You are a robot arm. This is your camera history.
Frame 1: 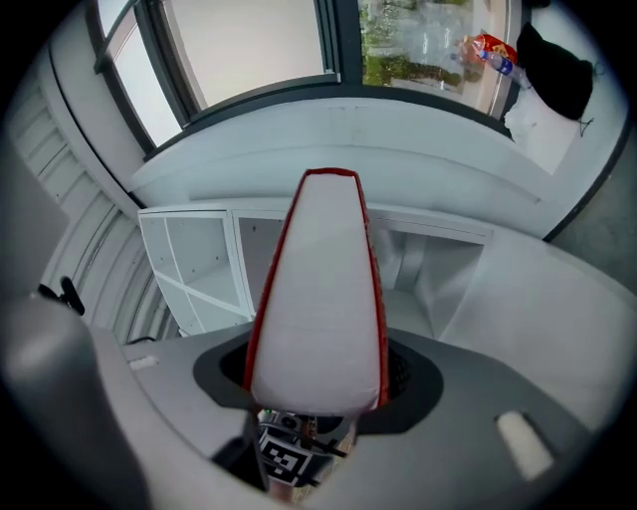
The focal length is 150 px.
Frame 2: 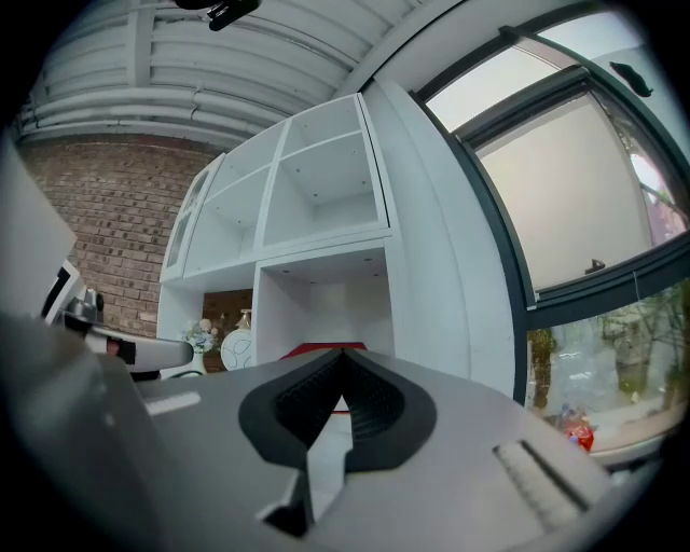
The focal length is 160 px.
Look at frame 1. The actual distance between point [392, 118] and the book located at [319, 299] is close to 40.7 cm.
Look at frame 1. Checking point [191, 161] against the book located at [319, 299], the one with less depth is the book located at [319, 299].
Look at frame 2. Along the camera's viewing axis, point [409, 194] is 49.6 cm out.
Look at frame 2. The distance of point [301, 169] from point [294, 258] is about 34.4 cm.
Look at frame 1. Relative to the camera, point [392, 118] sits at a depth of 25.5 cm.
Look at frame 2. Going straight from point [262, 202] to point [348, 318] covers 42.3 cm.
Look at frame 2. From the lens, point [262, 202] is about 38.7 cm away.
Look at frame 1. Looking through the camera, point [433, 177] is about 31.3 cm away.
